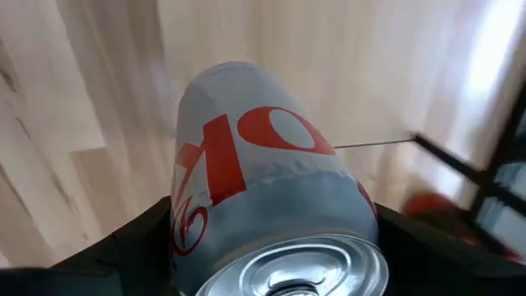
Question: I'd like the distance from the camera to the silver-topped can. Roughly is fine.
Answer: 70 millimetres

